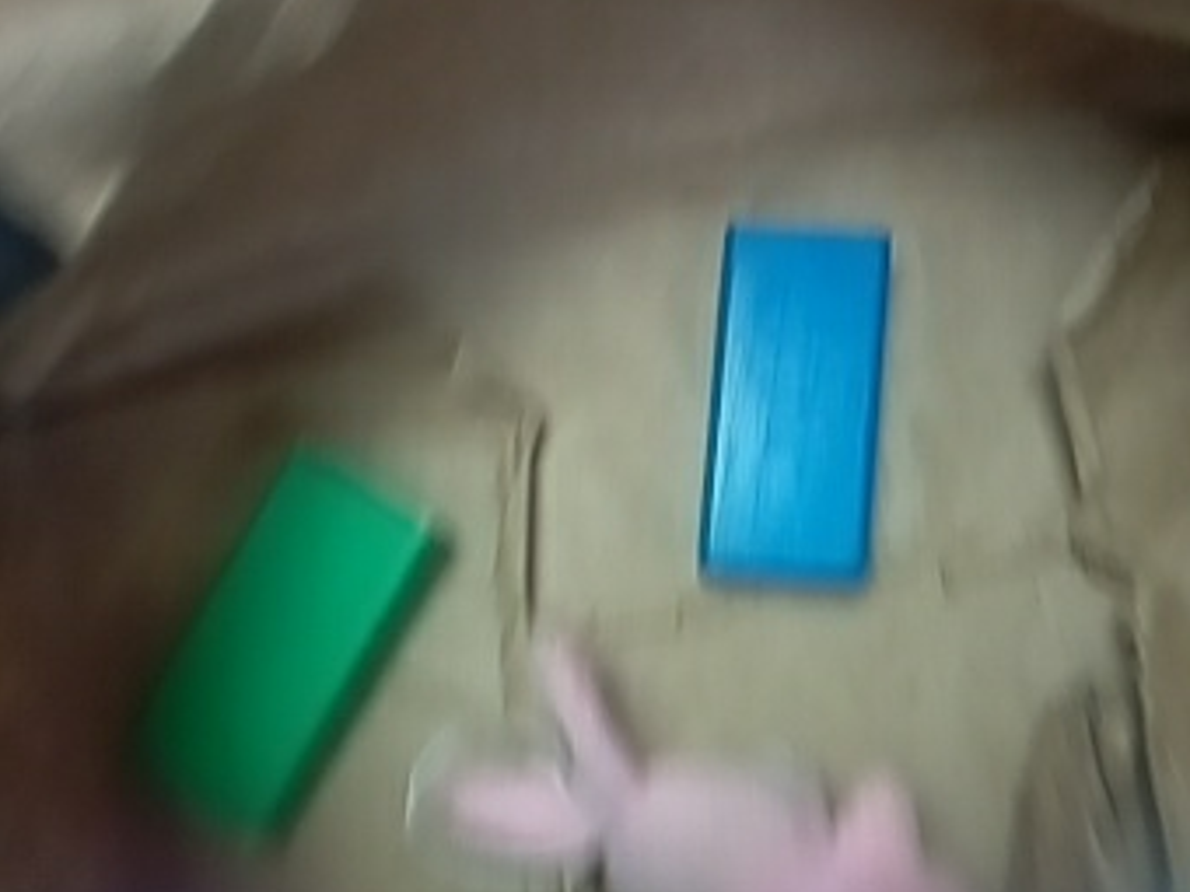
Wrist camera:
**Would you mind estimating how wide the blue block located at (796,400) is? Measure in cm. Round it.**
3 cm.

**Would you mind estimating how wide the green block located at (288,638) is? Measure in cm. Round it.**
3 cm.

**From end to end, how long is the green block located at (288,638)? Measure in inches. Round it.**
3 in.

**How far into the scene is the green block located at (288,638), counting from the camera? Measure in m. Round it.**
0.20 m.

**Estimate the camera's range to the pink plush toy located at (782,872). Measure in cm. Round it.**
18 cm.

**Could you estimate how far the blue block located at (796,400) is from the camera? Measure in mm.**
203 mm.

